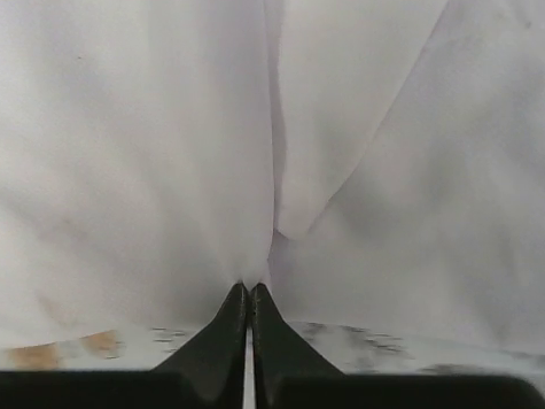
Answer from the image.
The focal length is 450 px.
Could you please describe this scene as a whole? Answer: Pale, whitish fabric with soft folds fills most of the view, and one part hangs down to a point near the middle. A pair of dark gripper fingers comes up from the bottom edge, with their tips close together at the fabric. Along the bottom there is a strip of a light surface with blurry orange-brown and grey markings.
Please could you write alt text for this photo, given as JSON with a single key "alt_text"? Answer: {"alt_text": "Close-up of dark gripper fingers touching folded, whitish fabric."}
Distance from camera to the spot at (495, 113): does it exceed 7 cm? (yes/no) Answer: Yes
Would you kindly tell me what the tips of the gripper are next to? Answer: The gripper tips are right next to the folded pale fabric.
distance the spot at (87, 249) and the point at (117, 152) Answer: Around 4.1 cm.
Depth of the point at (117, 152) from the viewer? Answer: 15.1 cm, roughly.
